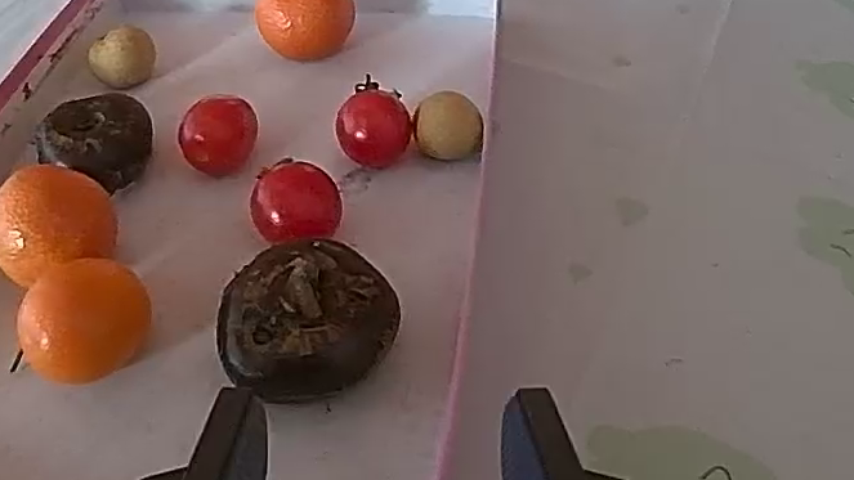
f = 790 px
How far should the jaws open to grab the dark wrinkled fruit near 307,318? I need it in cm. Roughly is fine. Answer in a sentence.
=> From the image, the width of the dark wrinkled fruit near 307,318 is estimated at 5 centimetres.
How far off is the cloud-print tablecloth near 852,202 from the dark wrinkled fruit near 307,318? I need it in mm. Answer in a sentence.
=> In the real scene, the dark wrinkled fruit near 307,318 and the cloud-print tablecloth near 852,202 are separated by 205 millimetres, point to point.
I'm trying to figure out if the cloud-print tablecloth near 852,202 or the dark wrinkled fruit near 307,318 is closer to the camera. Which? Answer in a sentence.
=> The nearer to the camera, of the cloud-print tablecloth near 852,202 and the dark wrinkled fruit near 307,318, is the dark wrinkled fruit.
